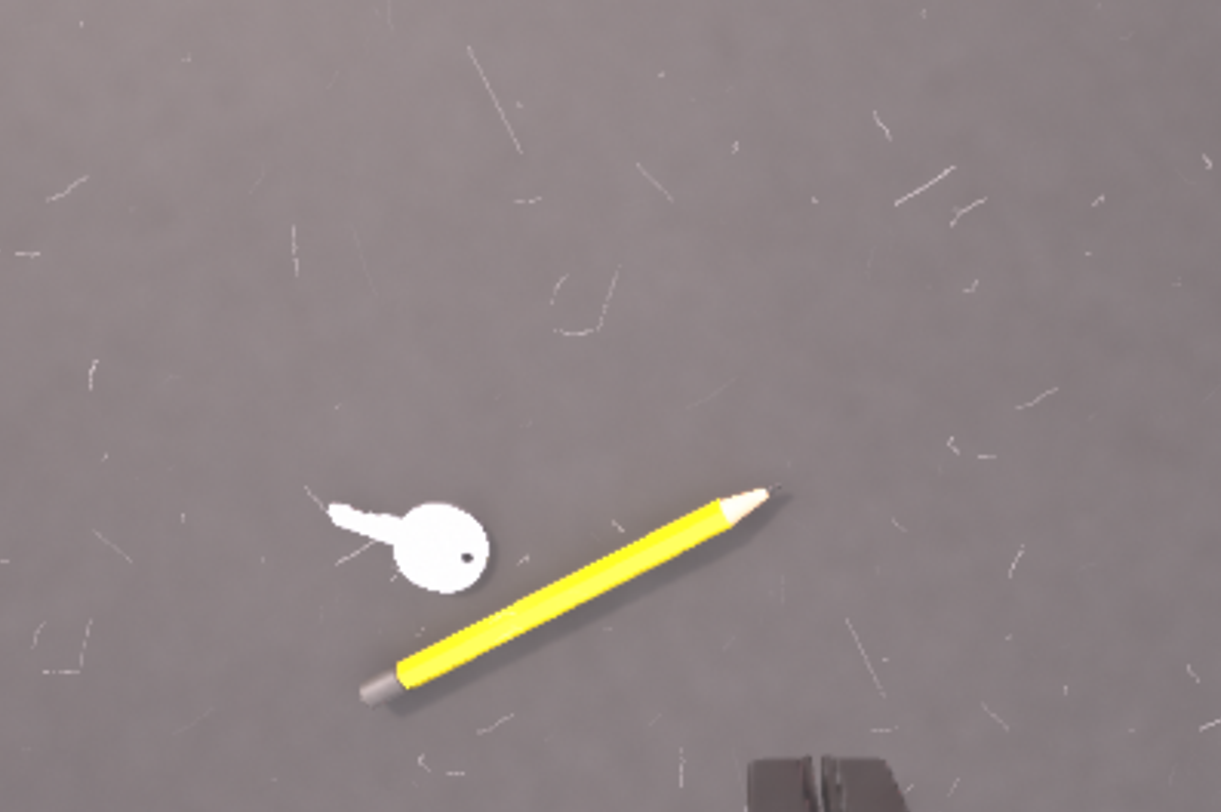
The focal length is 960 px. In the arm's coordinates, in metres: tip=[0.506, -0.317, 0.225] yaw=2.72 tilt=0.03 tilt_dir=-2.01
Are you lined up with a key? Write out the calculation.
Key: pixel (425, 542)
Spot straight below the gripper: (750, 399)
Offset right in the picture ~ -0.097 m
Offset up in the picture ~ -0.042 m
Picture right, in the arm's axes = (cos(yaw), sin(yaw)) = (cos(2.72), sin(2.72)) = (-0.912, 0.409)
Picture up, in the arm's axes = (-sin(yaw), cos(yaw)) = (-0.409, -0.912)
Move = offset right * picture right + offset up * picture up = -0.097 * (-0.912, 0.409) + (-0.042) * (-0.409, -0.912) = (0.106, -0.001) m
Target = tip + move = (0.506, -0.317) + (0.106, -0.001) = (0.612, -0.318) m
Distance to move = sqrt(0.106**2 + (-0.001)**2) = 0.106 m
Lined up (within 0.02 m)? 0.106 >= 0.02, so no
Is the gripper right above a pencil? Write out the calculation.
Pencil: pixel (561, 598)
Spot straight below the gripper: (750, 399)
Offset right in the picture ~ -0.057 m
Offset up in the picture ~ -0.058 m
Picture right, in the arm's axes = (cos(yaw), sin(yaw)) = (cos(2.72), sin(2.72)) = (-0.912, 0.409)
Picture up, in the arm's axes = (-sin(yaw), cos(yaw)) = (-0.409, -0.912)
Move = offset right * picture right + offset up * picture up = -0.057 * (-0.912, 0.409) + (-0.058) * (-0.409, -0.912) = (0.076, 0.030) m
Target = tip + move = (0.506, -0.317) + (0.076, 0.030) = (0.582, -0.287) m
Distance to move = sqrt(0.076**2 + 0.030**2) = 0.082 m
Lined up (within 0.02 m)? 0.082 >= 0.02, so no
